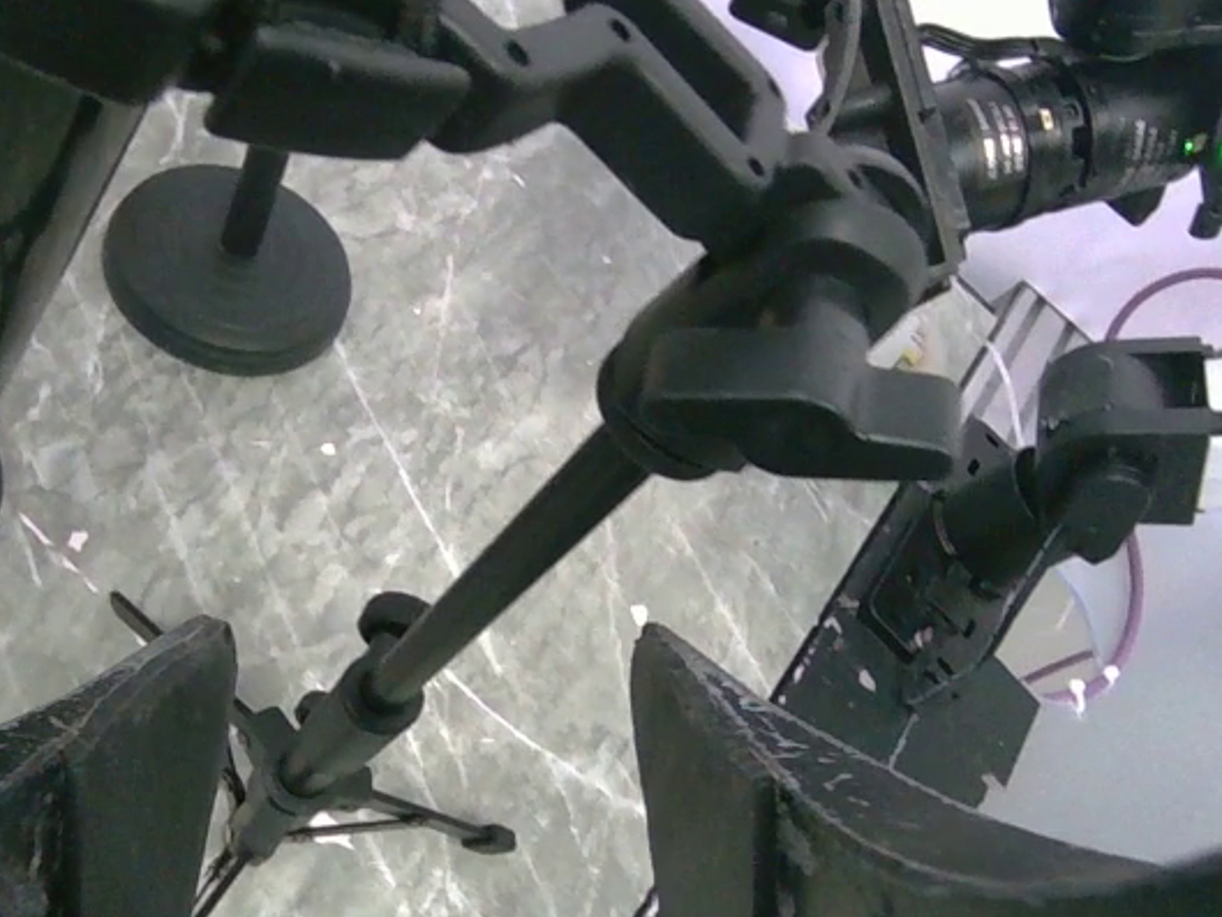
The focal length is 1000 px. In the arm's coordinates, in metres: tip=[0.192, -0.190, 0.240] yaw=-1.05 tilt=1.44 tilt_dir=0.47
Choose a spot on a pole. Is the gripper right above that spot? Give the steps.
Pole: at (513, 557)
Where the gripper would land: (430, 638)
Error right in the picture ~ 0.011 m
Error up in the picture ~ 0.013 m
Picture right, in the arm's axes = (cos(yaw), sin(yaw)) = (cos(-1.05), sin(-1.05)) = (0.498, -0.867)
Picture up, in the arm's axes = (-sin(yaw), cos(yaw)) = (0.867, 0.498)
Move = error right * picture right + error up * picture up = 0.011 * (0.498, -0.867) + 0.013 * (0.867, 0.498) = (0.017, -0.003) m
Target = tip + move = (0.192, -0.190) + (0.017, -0.003) = (0.209, -0.193) m
Length of the move = sqrt(0.017**2 + (-0.003)**2) = 0.017 m
Lined up (within 0.02 m)? 0.017 < 0.02, so yes
